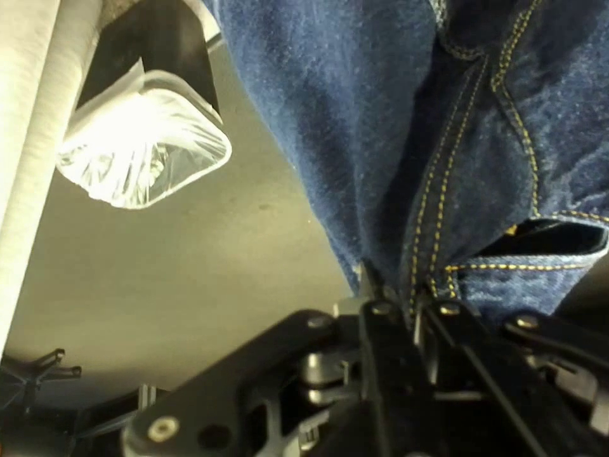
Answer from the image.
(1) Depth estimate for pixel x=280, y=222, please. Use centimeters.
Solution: It's about 238.3 cm away.
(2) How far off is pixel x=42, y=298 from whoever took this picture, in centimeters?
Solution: I'd estimate 268.2 cm.
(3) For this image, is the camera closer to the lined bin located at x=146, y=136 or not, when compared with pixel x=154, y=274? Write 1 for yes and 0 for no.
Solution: 1
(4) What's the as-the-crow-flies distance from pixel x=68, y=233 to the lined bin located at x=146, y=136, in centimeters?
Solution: Roughly 126.9 cm.
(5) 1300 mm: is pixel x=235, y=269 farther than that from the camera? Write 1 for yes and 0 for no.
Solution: 1
